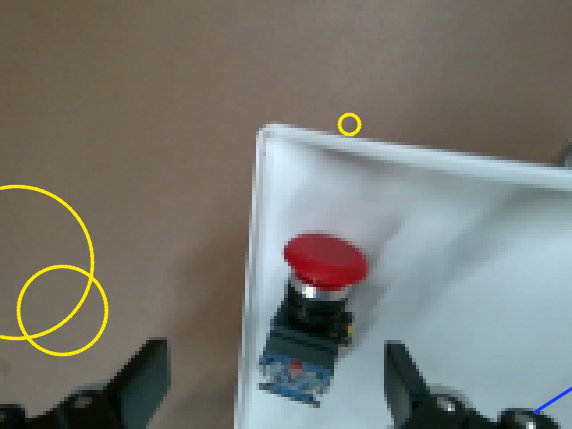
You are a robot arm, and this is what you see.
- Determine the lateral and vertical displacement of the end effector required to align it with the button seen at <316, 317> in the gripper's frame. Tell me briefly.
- The offset is 0.017 m right and 0.012 m up.
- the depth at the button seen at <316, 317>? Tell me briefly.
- That's 0.174 m.
